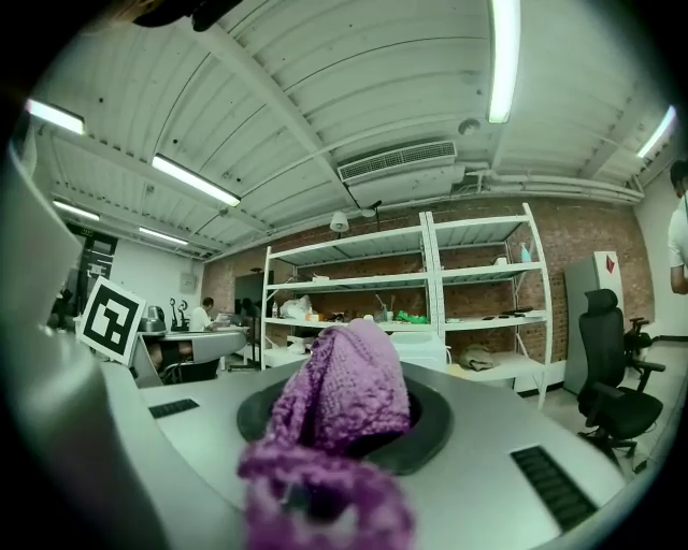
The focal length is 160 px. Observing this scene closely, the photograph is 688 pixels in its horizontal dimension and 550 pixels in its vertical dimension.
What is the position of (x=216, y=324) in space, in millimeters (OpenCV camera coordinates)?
(-2399, 890, 2455)

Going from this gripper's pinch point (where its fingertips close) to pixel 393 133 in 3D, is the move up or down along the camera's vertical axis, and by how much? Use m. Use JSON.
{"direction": "up", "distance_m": 1.562}

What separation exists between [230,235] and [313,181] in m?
2.916

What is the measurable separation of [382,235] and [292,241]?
1.960 meters

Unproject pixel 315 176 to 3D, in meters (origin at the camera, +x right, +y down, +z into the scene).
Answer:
(-0.431, -1.372, 1.997)

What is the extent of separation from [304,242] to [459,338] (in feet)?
8.837

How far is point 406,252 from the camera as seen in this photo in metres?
1.938

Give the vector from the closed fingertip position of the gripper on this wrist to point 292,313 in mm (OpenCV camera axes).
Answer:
(-692, 420, 1909)

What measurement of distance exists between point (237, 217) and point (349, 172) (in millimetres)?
2172

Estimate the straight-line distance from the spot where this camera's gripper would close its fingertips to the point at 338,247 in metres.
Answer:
1.788

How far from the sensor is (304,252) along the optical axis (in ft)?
6.437

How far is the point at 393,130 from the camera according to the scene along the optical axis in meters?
1.311

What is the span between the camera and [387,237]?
1571mm

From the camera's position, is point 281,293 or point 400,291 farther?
point 281,293

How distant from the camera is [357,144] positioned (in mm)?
1516

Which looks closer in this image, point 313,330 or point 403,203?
point 403,203

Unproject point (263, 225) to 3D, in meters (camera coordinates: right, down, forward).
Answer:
(-1.716, -1.069, 3.058)

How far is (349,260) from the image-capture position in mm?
2263

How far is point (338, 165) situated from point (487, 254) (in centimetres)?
212.6

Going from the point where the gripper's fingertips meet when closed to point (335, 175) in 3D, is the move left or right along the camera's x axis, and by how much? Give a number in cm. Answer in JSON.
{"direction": "left", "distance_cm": 12.5}

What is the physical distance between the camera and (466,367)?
1.103 m

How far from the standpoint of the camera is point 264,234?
10.144 ft

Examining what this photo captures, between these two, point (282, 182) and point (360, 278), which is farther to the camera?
point (282, 182)

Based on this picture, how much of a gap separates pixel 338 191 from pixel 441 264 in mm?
1792

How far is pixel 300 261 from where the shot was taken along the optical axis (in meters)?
2.368

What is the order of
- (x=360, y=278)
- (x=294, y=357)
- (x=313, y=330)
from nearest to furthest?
(x=360, y=278) → (x=294, y=357) → (x=313, y=330)

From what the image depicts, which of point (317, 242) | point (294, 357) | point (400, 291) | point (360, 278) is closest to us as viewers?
point (360, 278)
